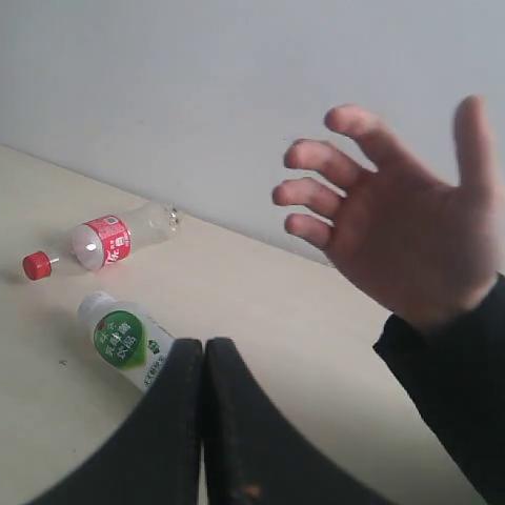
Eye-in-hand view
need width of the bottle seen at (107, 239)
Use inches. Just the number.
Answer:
2.3
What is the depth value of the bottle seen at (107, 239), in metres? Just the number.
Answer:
0.632
